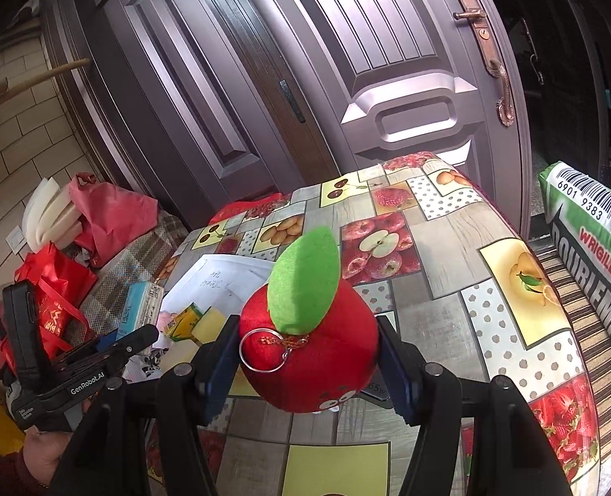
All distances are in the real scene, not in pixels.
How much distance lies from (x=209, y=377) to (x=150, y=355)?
0.35 m

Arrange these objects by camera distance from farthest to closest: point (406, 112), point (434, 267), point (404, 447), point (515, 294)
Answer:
point (406, 112)
point (434, 267)
point (515, 294)
point (404, 447)

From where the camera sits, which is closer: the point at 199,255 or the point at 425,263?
the point at 425,263

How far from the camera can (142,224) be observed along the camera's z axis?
0.72m

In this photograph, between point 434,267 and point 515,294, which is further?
point 434,267

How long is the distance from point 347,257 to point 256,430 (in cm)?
28.8

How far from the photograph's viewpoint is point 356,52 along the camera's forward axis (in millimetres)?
619

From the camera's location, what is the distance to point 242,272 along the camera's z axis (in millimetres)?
487

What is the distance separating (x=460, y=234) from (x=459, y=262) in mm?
59

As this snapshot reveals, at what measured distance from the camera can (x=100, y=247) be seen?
0.64 meters

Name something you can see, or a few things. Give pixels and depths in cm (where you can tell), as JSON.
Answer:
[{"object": "red plush apple", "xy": [311, 345], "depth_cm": 9.1}, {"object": "green bag", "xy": [590, 230]}]

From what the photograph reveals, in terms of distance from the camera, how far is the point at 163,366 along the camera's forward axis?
0.945ft

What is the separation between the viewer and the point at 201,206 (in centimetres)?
103.3

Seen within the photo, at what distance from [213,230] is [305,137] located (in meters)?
0.40

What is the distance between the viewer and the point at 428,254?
1.099ft

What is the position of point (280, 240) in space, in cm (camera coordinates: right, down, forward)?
(-5.3, -1.5, 54.4)

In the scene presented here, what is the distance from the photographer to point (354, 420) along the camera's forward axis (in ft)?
0.67

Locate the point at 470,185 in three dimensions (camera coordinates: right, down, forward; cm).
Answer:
(31.6, -12.2, 40.2)
